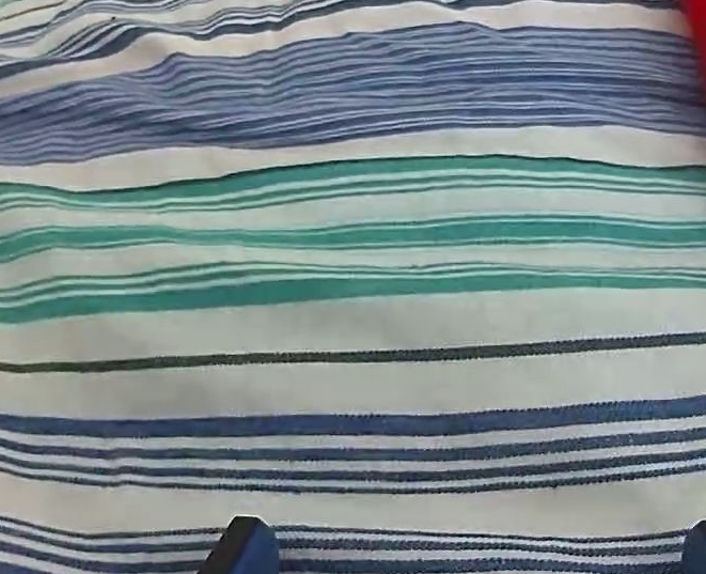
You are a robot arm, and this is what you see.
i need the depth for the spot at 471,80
0.187 m.
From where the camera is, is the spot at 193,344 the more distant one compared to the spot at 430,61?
Nope.
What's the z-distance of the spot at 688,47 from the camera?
0.188 m.
